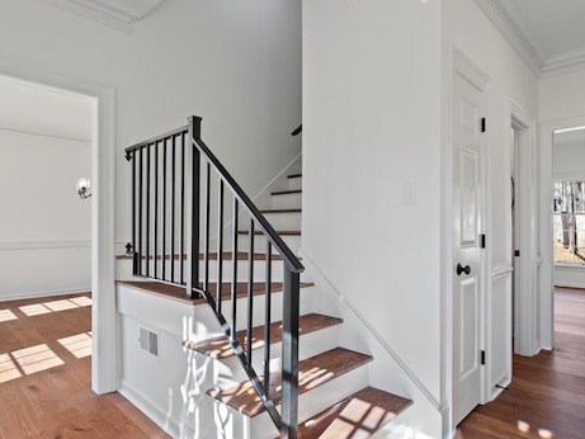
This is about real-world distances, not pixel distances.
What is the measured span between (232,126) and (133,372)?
7.25 feet

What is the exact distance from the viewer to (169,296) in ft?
7.04

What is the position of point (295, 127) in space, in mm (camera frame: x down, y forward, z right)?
(-997, 4156, 31)

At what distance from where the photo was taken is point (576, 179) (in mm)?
7320

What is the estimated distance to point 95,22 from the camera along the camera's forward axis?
8.72 feet

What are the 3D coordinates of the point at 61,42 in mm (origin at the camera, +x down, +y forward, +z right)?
(-1148, 2513, -1496)

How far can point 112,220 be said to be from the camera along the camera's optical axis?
2733 mm

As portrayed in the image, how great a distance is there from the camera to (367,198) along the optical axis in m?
2.34

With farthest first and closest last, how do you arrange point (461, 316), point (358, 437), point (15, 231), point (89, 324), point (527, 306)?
1. point (15, 231)
2. point (89, 324)
3. point (527, 306)
4. point (461, 316)
5. point (358, 437)

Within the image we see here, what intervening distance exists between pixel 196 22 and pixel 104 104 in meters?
1.17

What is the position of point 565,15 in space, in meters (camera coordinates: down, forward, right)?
(-1.52, 2.84, 2.04)

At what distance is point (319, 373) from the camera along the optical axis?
203cm

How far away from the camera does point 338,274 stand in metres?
2.49

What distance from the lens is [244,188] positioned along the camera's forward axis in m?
3.62

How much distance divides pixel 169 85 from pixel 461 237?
2.46 m

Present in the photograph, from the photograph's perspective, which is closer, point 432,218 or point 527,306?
point 432,218

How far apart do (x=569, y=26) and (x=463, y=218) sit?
204 cm

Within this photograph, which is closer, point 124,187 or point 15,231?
point 124,187

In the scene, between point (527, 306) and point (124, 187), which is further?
point (527, 306)

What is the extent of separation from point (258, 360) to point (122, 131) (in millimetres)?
1918

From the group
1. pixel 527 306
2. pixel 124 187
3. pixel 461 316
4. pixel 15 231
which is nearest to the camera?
pixel 461 316

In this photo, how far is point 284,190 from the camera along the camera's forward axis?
3817 millimetres

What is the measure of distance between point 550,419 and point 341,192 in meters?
1.86
